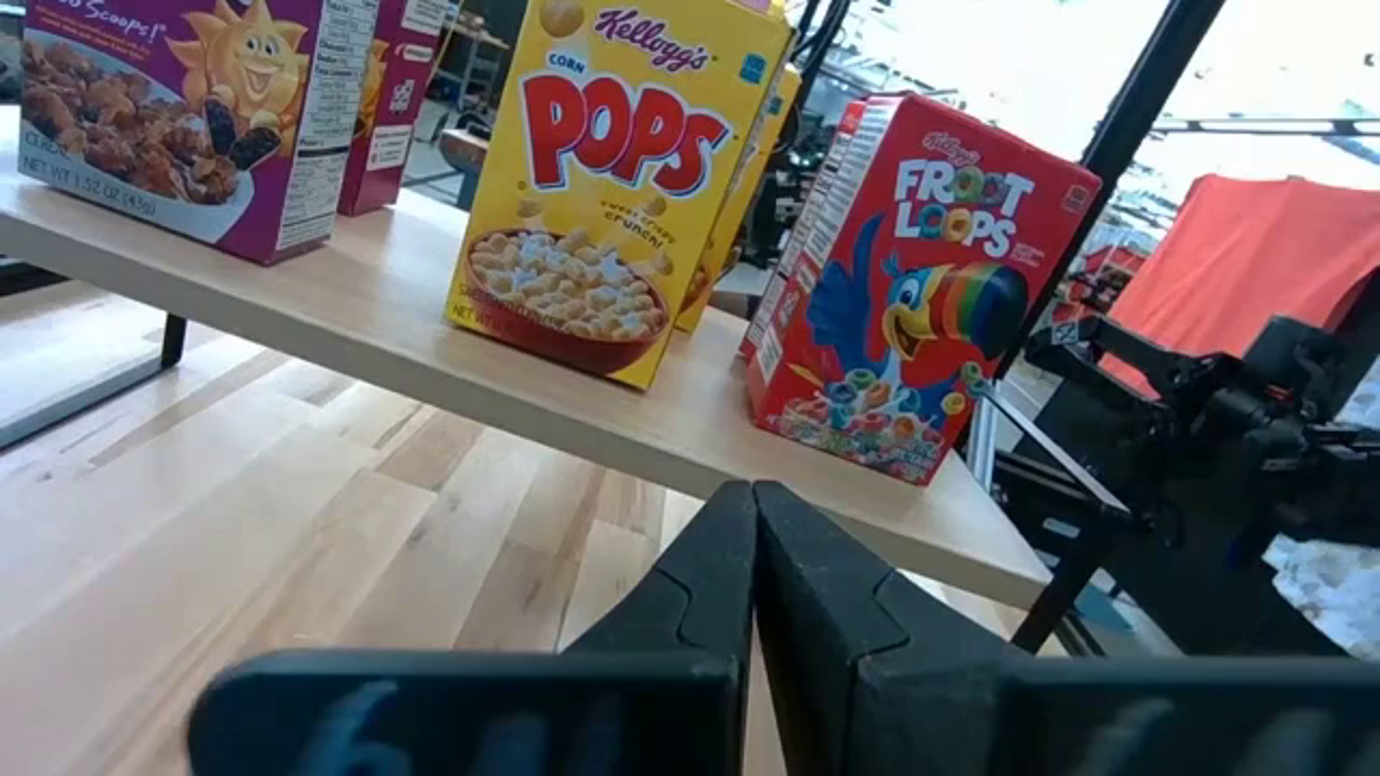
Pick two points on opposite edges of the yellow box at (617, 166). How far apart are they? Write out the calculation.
Physical span: about 7.3 cm
Edge pixels: (494, 124), (723, 202)
Span in the image = sqrt((723 - 494)^2 + (202 - 124)^2) = 242 px
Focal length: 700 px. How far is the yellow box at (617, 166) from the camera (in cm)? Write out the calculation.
Distance from the camera = focal length * physical span / span in the image = 700 * 7.3 / 242 = 21.1 cm
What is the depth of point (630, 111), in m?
0.209
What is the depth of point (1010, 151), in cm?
21.4
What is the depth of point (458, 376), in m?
0.206
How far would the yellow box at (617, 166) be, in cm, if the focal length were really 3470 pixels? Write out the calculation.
Distance from the camera = focal length * physical span / span in the image = 3470 * 7.3 / 242 = 104.7 cm
